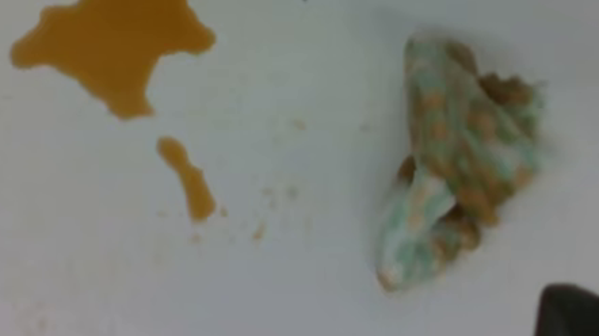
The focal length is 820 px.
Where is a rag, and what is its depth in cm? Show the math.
Position in the image: (456, 156)
Opposite edges: (402, 161), (531, 179)
Apparent size = sqrt((531 - 402)**2 + (179 - 161)**2) = 130 px
True size ~ 5.9 cm
Depth = focal length * true size / apparent size = 820 * 5.9 / 130 = 37.2 cm
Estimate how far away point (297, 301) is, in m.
0.38
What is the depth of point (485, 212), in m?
0.38
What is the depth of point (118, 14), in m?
0.43
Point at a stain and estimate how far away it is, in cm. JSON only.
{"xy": [117, 27], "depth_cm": 43.2}
